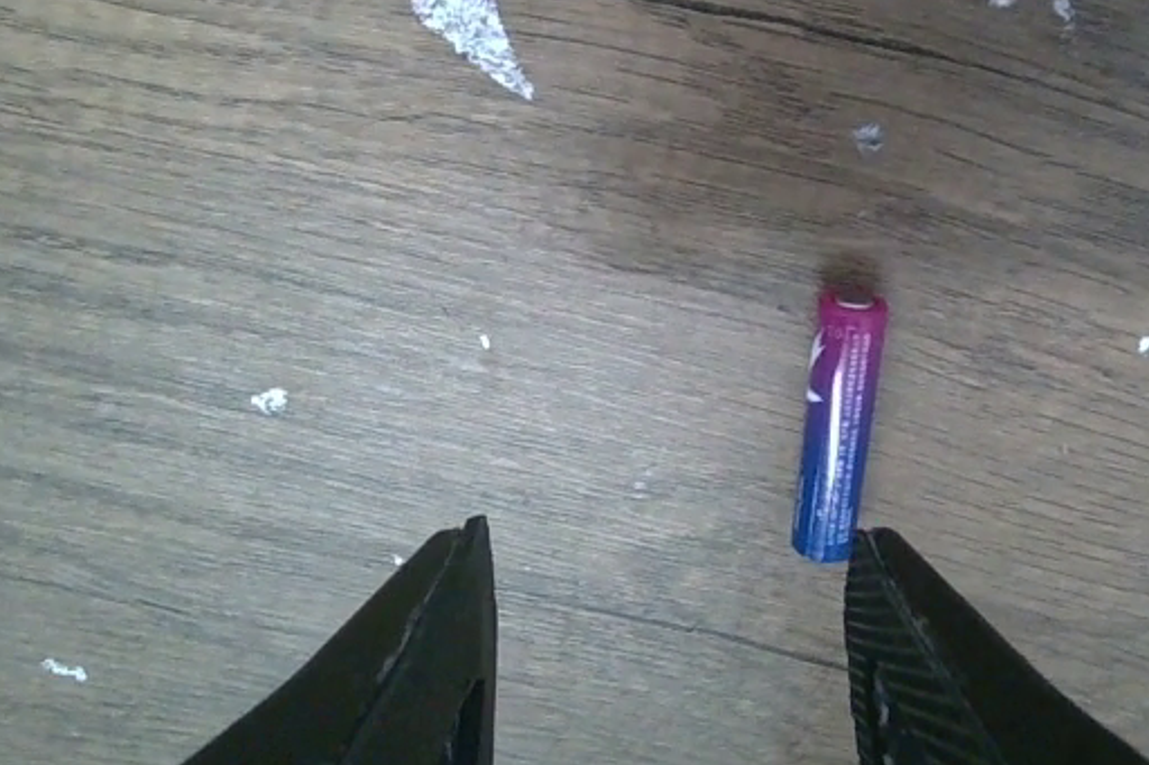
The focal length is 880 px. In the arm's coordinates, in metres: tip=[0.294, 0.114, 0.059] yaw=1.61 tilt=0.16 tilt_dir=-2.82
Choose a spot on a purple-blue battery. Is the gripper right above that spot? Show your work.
Purple-blue battery: pixel (847, 344)
Going straight down, the gripper lands at: (718, 402)
Gap right in the picture: about 0.019 m
Gap up in the picture: about 0.014 m
Picture right, in the arm's axes = (cos(yaw), sin(yaw)) = (cos(1.61), sin(1.61)) = (-0.039, 0.999)
Picture up, in the arm's axes = (-sin(yaw), cos(yaw)) = (-0.999, -0.039)
Move = gap right * picture right + gap up * picture up = 0.019 * (-0.039, 0.999) + 0.014 * (-0.999, -0.039) = (-0.015, 0.018) m
Goal = tip + move = (0.294, 0.114) + (-0.015, 0.018) = (0.279, 0.132) m
Distance to move = sqrt((-0.015)^2 + 0.018^2) = 0.023 m
Lined up (within 0.02 m)? 0.023 >= 0.02, so no
